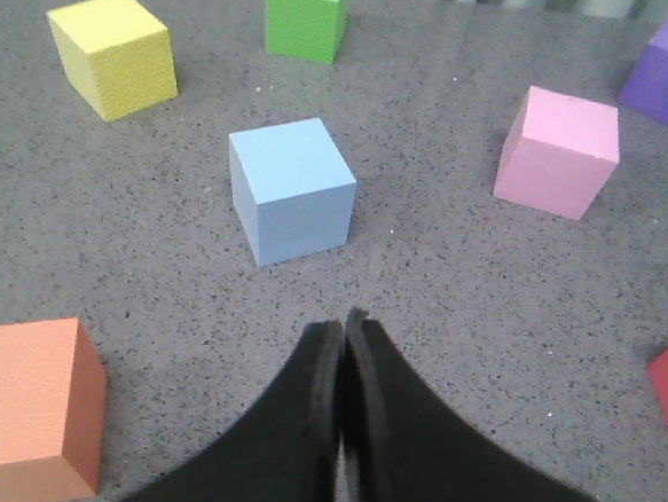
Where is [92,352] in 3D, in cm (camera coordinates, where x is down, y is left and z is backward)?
(4.8, 11.4, -27.1)

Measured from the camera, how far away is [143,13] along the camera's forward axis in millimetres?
405

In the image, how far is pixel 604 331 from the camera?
0.346 m

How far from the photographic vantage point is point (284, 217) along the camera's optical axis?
0.320 meters

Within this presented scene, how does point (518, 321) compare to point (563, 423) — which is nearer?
point (563, 423)

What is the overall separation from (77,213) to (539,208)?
1.028 ft

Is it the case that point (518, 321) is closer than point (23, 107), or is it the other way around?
point (518, 321)

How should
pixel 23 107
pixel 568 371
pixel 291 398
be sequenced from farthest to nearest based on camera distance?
pixel 23 107
pixel 568 371
pixel 291 398

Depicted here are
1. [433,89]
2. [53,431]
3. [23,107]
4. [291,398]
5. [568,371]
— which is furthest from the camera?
[433,89]

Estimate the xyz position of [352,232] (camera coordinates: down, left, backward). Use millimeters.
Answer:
(-13, -12, -376)

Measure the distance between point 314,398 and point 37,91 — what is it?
17.24 inches

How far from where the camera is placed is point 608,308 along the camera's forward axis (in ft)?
1.170

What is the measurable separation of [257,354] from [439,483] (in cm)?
25.9

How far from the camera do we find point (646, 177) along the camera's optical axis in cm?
43.5

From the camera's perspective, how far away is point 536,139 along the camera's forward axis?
0.359 meters

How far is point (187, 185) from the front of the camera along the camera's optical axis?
1.271ft

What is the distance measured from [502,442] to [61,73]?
1.366 feet

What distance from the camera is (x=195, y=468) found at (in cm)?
6.7

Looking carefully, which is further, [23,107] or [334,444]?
[23,107]

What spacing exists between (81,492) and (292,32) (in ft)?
1.214

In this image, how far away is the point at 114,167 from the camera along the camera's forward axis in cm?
39.1

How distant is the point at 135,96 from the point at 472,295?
0.281 meters

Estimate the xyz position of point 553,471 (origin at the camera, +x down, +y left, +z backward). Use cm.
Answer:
(11.2, -11.2, -29.2)
